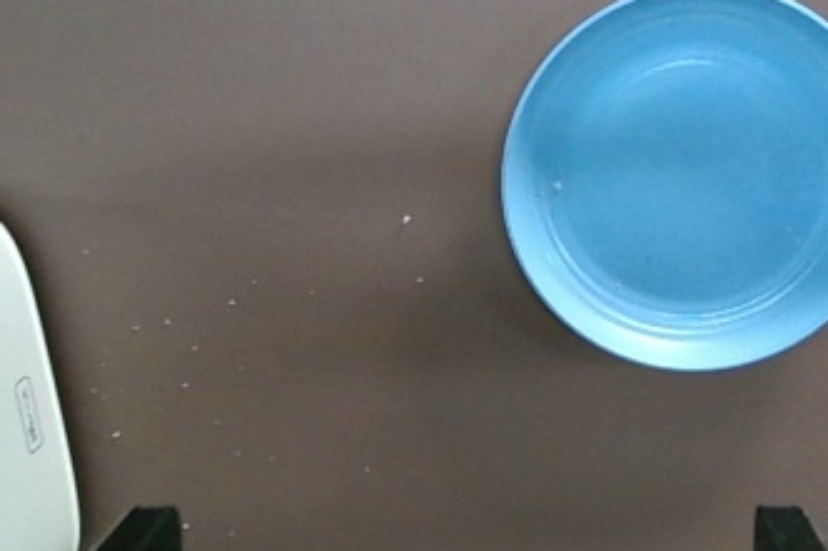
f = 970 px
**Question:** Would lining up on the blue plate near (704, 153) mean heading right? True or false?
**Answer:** True.

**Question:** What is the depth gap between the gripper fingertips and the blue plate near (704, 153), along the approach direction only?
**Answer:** 13.3 inches.

